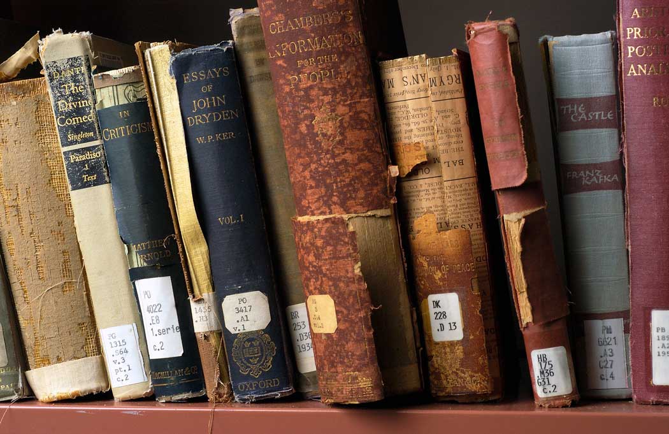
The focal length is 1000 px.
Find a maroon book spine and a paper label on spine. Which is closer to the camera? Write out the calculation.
Maroon book spine: at (522, 208), depth ≈ 53.5 cm
Paper label on spine: at (160, 317), depth ≈ 61.5 cm
Depths: 53.5 < 61.5
Closer: maroon book spine
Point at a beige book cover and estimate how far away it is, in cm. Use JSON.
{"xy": [95, 201], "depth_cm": 62.2}
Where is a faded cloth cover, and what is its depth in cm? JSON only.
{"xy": [276, 187], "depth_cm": 59.3}
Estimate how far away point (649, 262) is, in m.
0.532
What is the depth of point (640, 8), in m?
0.521
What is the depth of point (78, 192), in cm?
62.1
